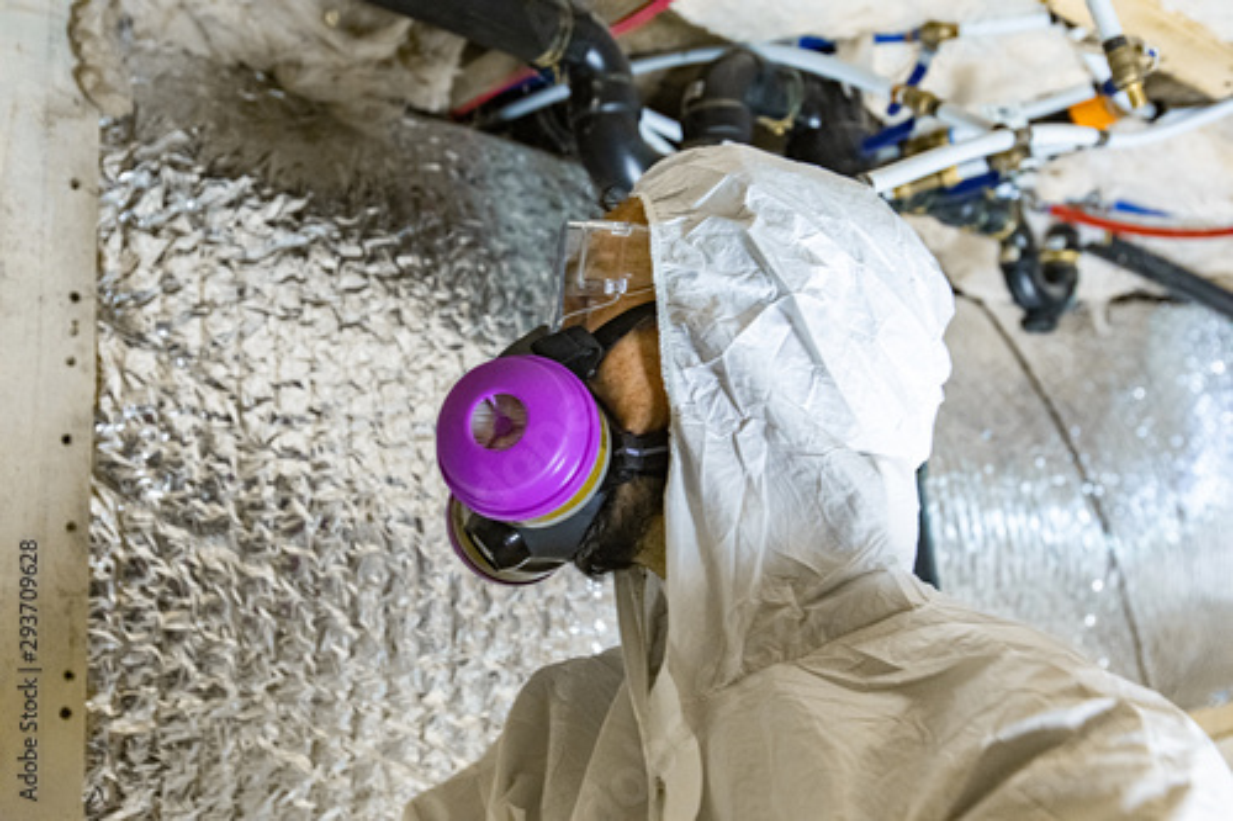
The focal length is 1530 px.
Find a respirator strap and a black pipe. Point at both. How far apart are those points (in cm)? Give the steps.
Respirator strap: pixel (590, 343), depth ≈ 89.0 cm
Black pipe: pixel (605, 109), depth ≈ 115.3 cm
Difference in the image plane ≈ 18.9 cm
Depth difference = 115.3 - 89.0 = 26.3 cm
Straight-line distance = √(difference in the image plane² + depth difference²) = √(18.9² + 26.3²) = 32.4 cm
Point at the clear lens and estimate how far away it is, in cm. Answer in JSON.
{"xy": [600, 267], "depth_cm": 92.1}
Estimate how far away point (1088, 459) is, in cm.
155.7
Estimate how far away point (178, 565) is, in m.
1.02
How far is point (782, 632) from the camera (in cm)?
82.0
